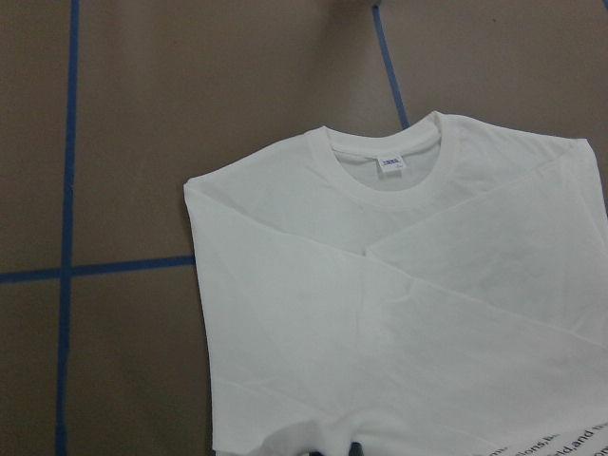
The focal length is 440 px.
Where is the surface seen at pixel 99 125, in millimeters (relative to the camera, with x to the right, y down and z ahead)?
(-216, -110, 466)

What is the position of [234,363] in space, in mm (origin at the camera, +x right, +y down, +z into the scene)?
(-64, 121, 401)

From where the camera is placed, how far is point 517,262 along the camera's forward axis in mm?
465

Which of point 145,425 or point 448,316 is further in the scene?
point 448,316

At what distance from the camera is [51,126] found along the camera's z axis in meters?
0.46

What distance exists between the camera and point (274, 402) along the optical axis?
390 millimetres

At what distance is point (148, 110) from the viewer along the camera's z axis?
480mm

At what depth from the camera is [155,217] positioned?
1.436 feet

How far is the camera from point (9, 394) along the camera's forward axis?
1.224 ft

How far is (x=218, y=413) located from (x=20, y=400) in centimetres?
16.8

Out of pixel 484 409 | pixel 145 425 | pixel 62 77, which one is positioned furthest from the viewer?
pixel 62 77

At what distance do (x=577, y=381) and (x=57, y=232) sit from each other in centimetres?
52.2

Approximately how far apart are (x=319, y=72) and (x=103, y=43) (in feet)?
0.82

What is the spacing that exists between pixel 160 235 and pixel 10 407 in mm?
190

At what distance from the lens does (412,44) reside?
57.1 centimetres

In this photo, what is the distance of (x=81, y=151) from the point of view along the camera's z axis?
45.3 centimetres

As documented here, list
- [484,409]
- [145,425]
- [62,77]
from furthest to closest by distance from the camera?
[62,77], [484,409], [145,425]

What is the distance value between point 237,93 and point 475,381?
391mm

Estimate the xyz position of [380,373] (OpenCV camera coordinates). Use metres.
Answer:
(0.070, 0.133, 0.409)

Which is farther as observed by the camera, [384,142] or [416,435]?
[384,142]

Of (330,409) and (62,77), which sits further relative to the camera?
(62,77)

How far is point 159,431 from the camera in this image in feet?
1.24

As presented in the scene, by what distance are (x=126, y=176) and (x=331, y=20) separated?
1.059 feet
